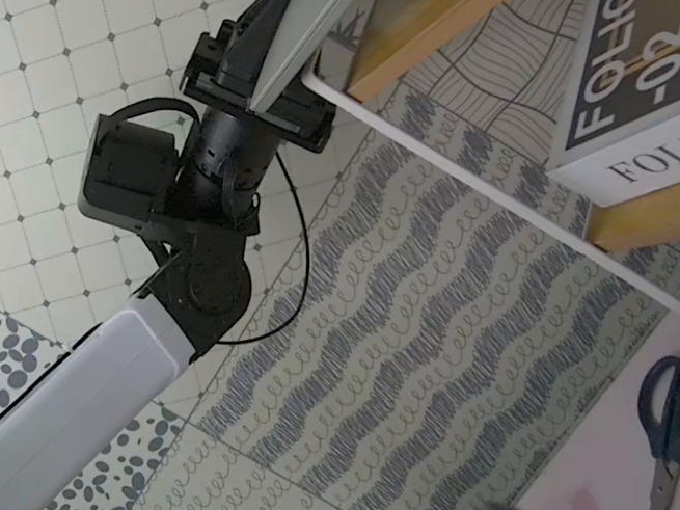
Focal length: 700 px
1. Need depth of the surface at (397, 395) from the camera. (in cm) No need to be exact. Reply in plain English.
The z-distance from the camera to the surface at (397, 395) is 70 cm.
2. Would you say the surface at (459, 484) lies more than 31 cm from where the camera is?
yes
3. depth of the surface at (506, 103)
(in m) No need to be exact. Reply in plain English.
The estimated depth of the surface at (506, 103) from the camera is 0.62 m.
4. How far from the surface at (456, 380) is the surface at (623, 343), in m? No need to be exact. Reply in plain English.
The 3D distance between the surface at (623, 343) and the surface at (456, 380) comes to 0.14 m.
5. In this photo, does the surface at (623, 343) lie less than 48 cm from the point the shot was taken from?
no
